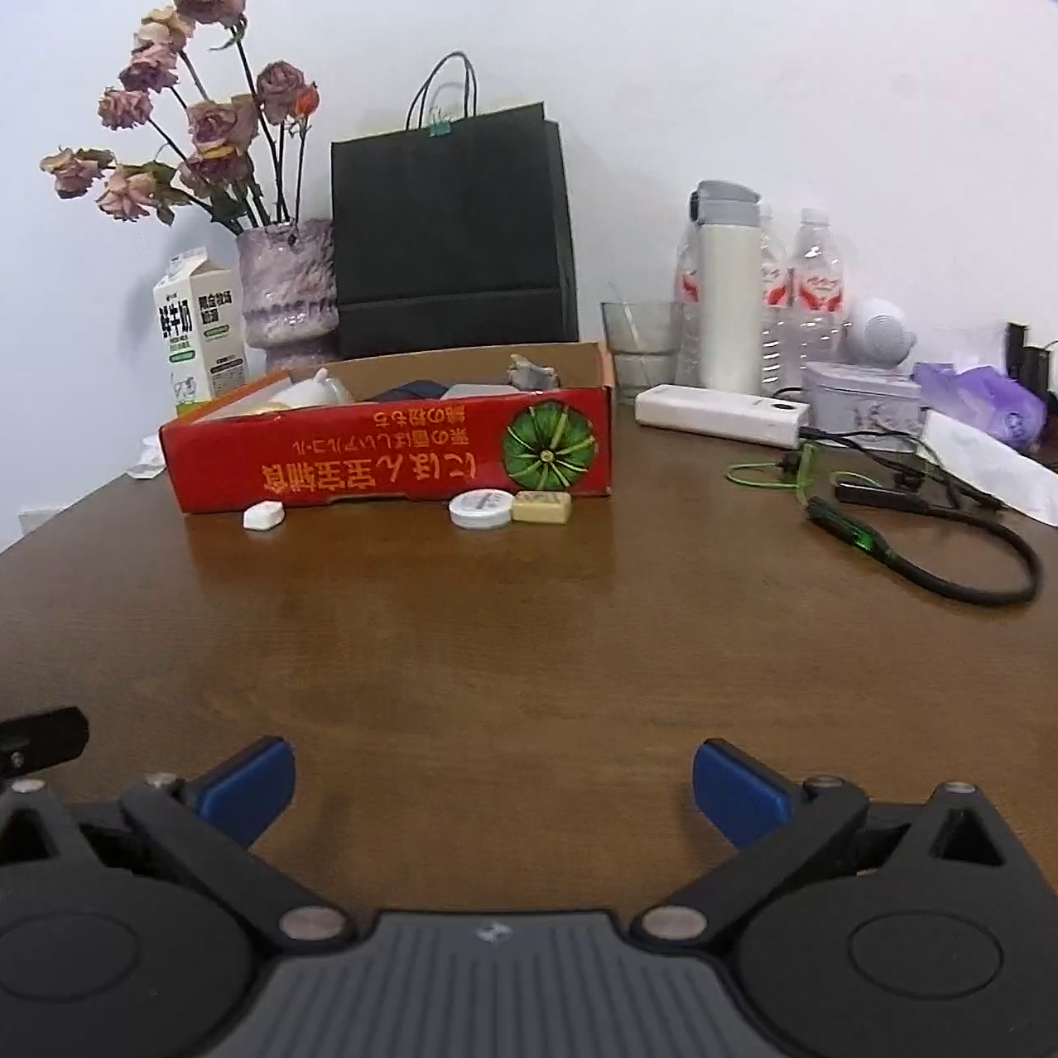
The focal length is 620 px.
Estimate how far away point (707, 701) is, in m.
0.218
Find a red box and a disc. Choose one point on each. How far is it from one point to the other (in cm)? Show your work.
Red box: at (388, 460), depth ≈ 39.7 cm
Disc: at (481, 507), depth ≈ 36.8 cm
Offset across the image ≈ 7.2 cm
Depth offset = 39.7 − 36.8 = 2.9 cm
Total distance = √(offset across the image² + depth offset²) = √(7.2² + 2.9²) = 7.8 cm
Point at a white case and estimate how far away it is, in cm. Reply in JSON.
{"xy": [264, 516], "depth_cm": 39.5}
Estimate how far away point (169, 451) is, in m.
0.412
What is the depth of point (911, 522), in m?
0.334
